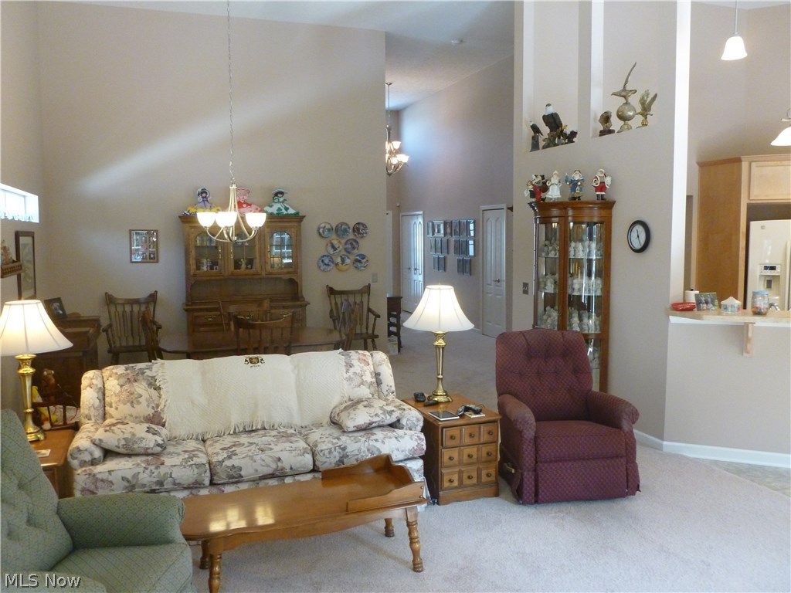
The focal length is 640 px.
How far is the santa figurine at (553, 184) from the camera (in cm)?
587.2
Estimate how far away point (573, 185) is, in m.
5.526
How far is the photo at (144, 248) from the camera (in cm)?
734.9
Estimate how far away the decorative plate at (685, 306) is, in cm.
480.4
